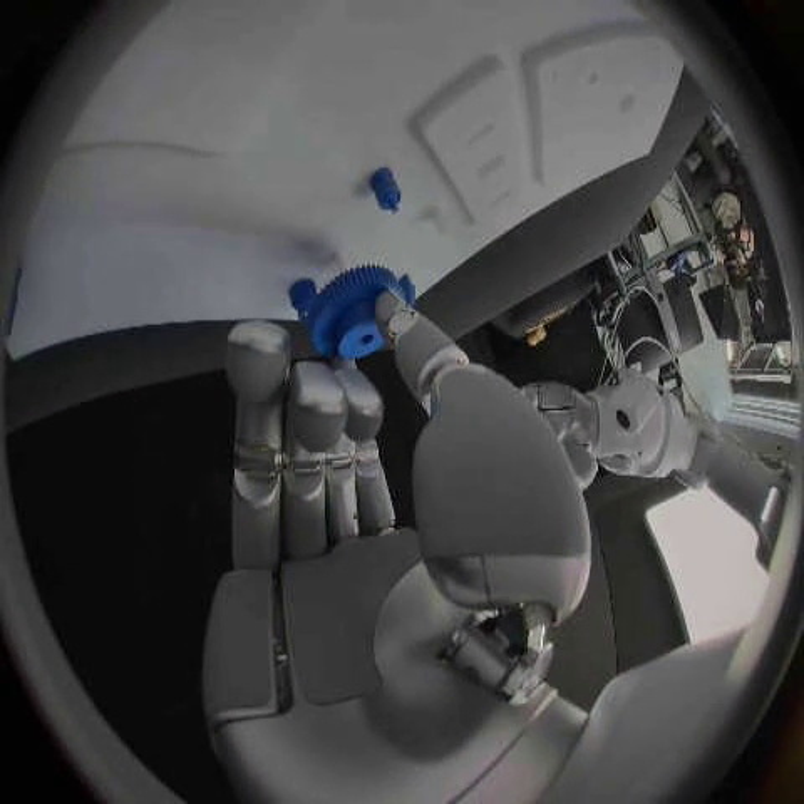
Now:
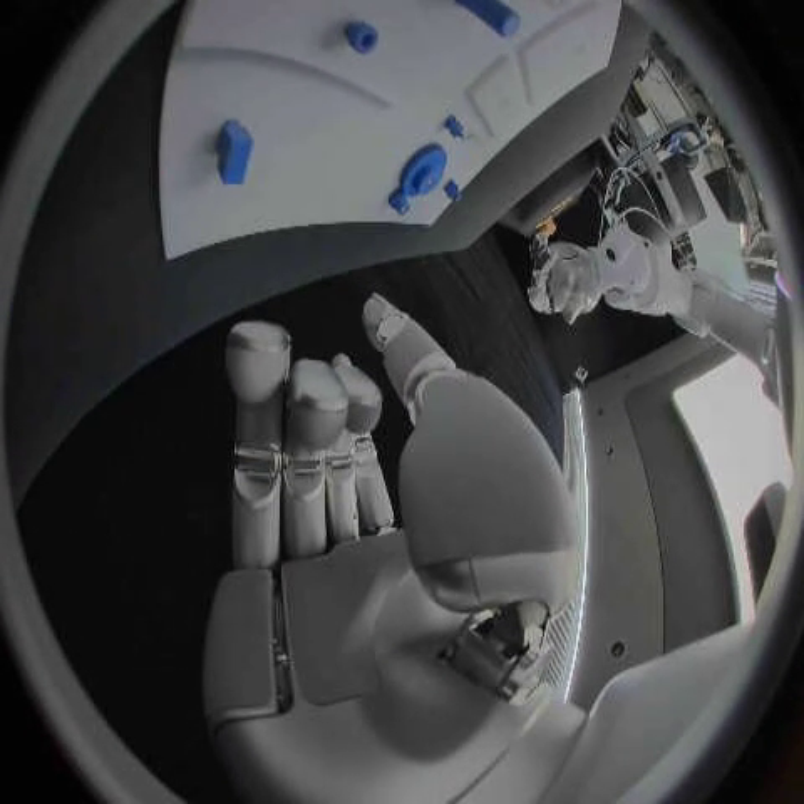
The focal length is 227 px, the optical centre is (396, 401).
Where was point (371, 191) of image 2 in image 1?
[250, 281]
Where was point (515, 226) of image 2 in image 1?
[504, 329]
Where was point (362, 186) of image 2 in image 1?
[229, 274]
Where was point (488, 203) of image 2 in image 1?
[470, 306]
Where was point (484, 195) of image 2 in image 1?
[465, 297]
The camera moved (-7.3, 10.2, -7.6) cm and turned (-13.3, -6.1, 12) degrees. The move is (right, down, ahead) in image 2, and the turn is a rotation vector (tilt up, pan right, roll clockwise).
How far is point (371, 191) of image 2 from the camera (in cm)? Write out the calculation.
Match in image 1: (250, 281)
Lens distortion: too large to triangulate
Depth ≈ 19.6 cm
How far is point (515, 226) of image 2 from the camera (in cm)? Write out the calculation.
Match in image 1: (504, 329)
Lens distortion: too large to triangulate
Depth ≈ 108.8 cm
